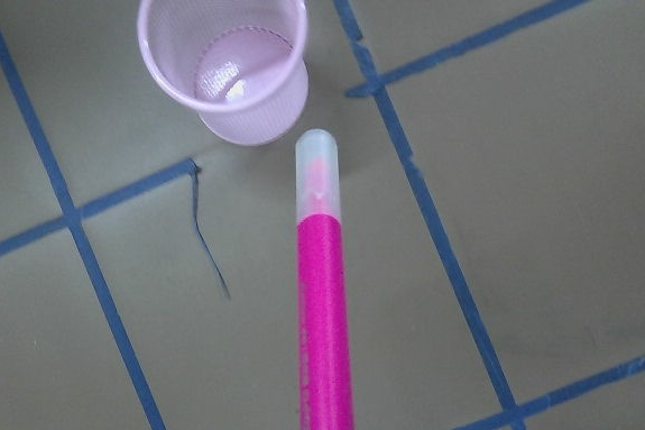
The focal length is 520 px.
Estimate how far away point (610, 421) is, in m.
0.358
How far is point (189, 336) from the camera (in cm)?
38.0
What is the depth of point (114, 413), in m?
0.386
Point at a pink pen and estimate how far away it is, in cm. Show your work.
Pixel: (325, 336)
Edges: (299, 334), (348, 332)
Size in pixels = sqrt((348 - 299)^2 + (334 - 332)^2) = 49 px
Actual size: about 1.5 cm
Distance from the camera = focal length * actual size / size in pixels = 520 * 1.5 / 49 = 15.9 cm
